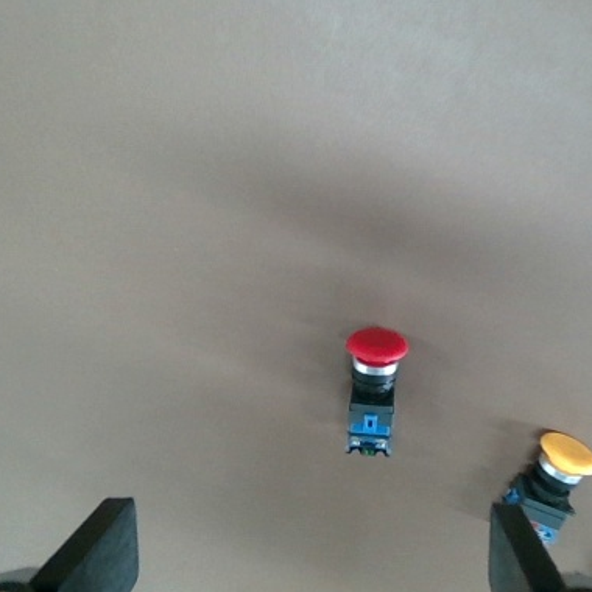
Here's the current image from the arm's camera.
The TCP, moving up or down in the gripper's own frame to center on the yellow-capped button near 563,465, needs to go 74 mm down.
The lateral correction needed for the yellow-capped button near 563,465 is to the right.
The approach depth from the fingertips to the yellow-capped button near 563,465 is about 216 mm.
